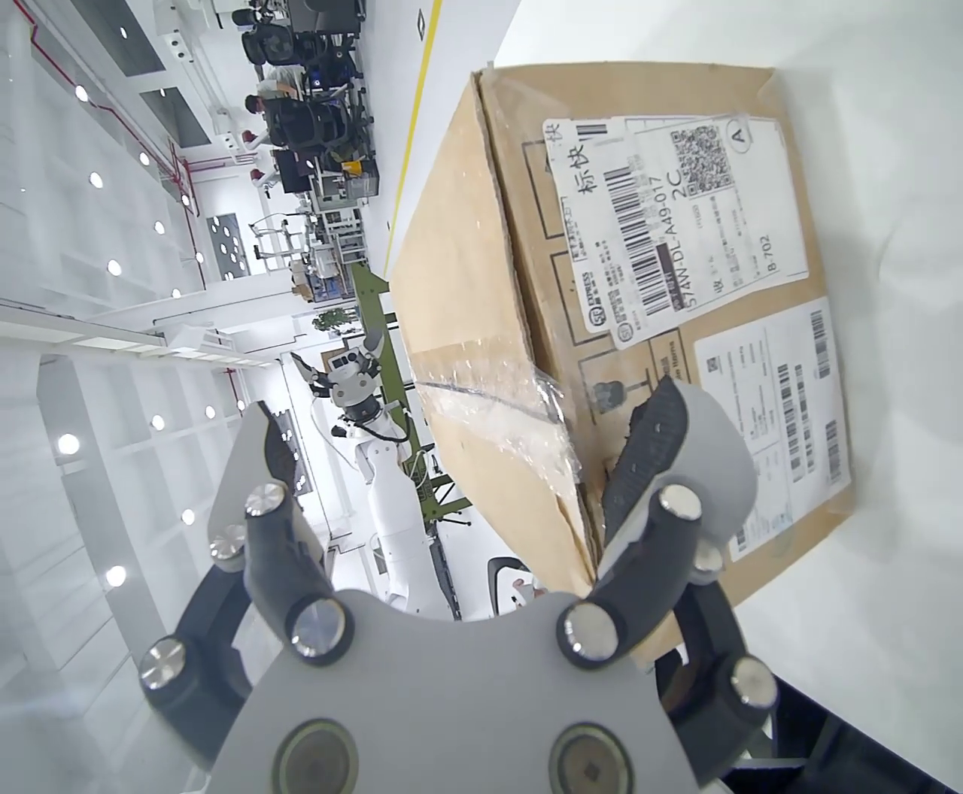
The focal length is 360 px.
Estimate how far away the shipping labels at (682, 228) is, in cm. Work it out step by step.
Actual size ≈ 7.7 cm
Opposite edges: (659, 116), (700, 315)
Size in pixels = √((700 − 659)² + (315 − 116)²) = 203 px
Depth = focal length × actual size / size in pixels = 360 × 7.7 / 203 = 13.7 cm
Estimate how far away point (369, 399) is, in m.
0.592
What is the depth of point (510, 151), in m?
0.112
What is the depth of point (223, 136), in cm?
516.4
